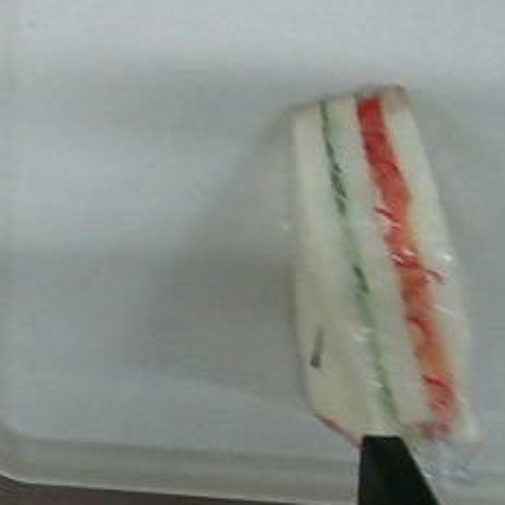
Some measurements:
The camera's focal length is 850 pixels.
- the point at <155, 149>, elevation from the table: 0.0 cm
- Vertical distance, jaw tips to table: 21.4 cm
